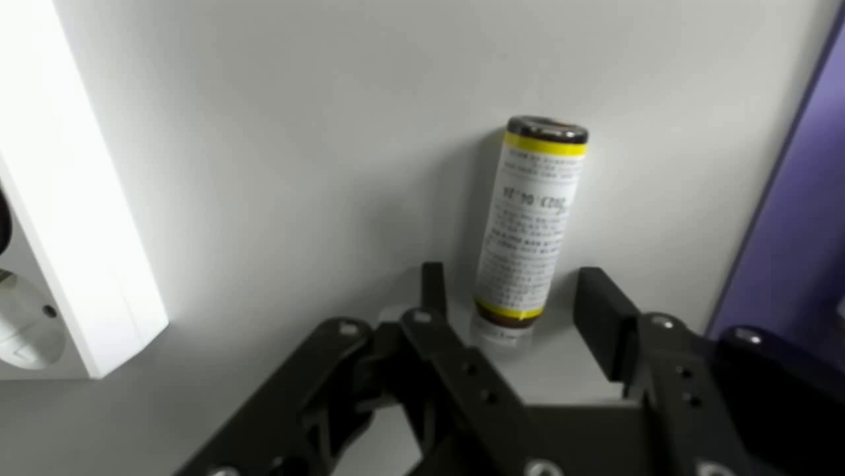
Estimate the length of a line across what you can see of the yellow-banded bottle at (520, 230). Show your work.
True size ≈ 2.3 cm
Endpoints: (486, 223), (561, 239)
Apparent size = sqrt((561 - 486)^2 + (239 - 223)^2) = 77 px
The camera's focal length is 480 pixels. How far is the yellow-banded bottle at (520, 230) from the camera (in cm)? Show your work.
Distance from the camera = focal length * true size / apparent size = 480 * 2.3 / 77 = 14.3 cm
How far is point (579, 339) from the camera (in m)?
0.175
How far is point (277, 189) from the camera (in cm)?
17.2
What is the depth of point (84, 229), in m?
0.171
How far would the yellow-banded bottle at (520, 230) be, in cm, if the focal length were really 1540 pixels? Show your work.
Distance from the camera = focal length * true size / apparent size = 1540 * 2.3 / 77 = 46.0 cm
